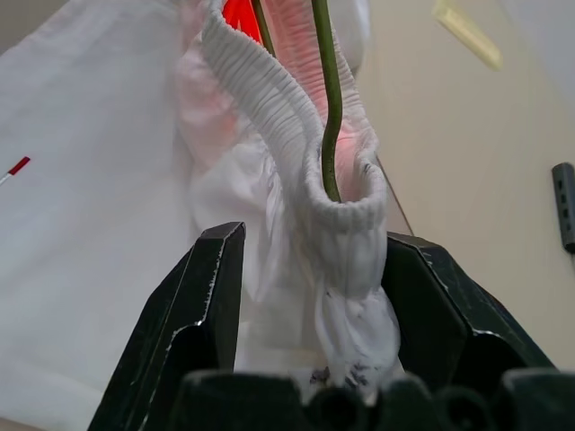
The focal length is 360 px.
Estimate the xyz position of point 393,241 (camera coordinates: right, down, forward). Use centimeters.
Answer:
(2.4, 0.6, 7.7)

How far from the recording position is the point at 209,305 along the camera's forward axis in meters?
0.061

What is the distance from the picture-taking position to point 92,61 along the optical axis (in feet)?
0.805

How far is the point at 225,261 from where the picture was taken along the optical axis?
7.1 cm

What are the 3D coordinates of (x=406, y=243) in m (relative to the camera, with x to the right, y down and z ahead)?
(0.025, 0.006, 0.074)

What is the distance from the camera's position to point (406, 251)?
7.2 centimetres

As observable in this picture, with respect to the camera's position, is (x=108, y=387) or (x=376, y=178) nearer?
(x=108, y=387)

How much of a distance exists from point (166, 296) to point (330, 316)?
33 millimetres

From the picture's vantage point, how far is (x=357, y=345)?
73 mm

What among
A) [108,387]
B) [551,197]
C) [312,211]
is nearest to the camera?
[108,387]

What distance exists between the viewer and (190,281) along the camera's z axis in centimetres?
6.6

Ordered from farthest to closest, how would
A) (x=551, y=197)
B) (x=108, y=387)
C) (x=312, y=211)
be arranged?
(x=551, y=197), (x=312, y=211), (x=108, y=387)

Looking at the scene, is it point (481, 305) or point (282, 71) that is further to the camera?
point (282, 71)

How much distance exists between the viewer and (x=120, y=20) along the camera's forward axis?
0.858 ft

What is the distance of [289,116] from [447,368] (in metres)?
0.069

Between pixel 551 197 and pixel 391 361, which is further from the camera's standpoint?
pixel 551 197

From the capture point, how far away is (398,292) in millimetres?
74

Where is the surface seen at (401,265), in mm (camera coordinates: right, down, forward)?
(24, 10, 73)

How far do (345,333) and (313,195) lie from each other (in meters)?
0.030

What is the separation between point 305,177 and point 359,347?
0.038 meters

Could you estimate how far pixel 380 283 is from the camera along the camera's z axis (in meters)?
0.077
